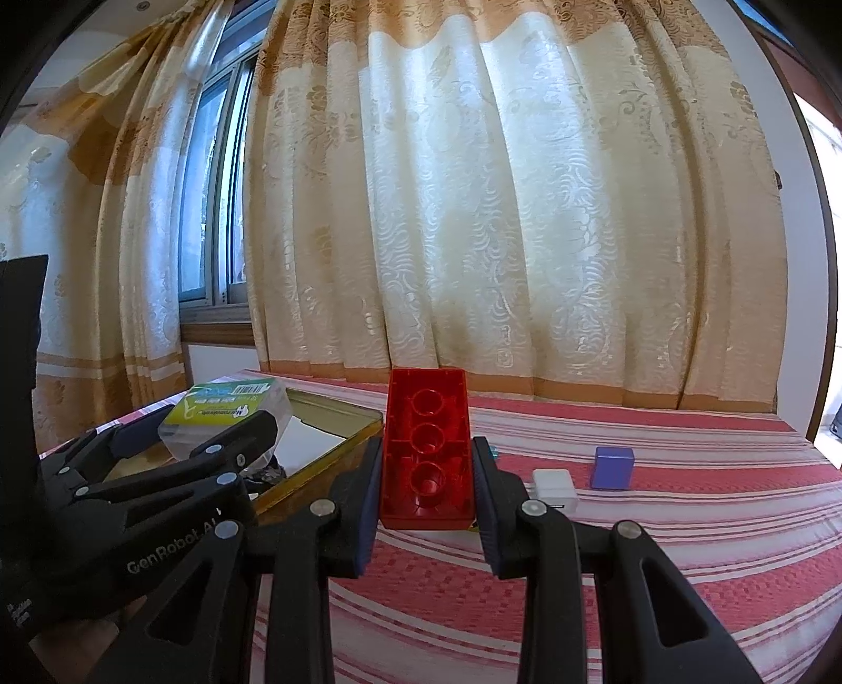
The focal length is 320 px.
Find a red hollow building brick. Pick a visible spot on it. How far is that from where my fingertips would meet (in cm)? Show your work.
Where the fingertips would meet: pixel (427, 451), depth ≈ 12.9 cm
Red hollow building brick: pixel (427, 448), depth ≈ 11.6 cm
Ahead = object depth - fingertip depth = 11.6 - 12.9 = -1.3 cm
Right of the fingertips ≈ 0.0 cm
Down from the fingertips ≈ -0.5 cm
Total distance = sqrt(ahead^2 + right^2 + down^2) = sqrt((-1.3)^2 + 0.0^2 + (-0.5)^2) = 1.4 cm
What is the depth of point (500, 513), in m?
0.075
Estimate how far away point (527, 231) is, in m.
0.445
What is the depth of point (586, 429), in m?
0.390
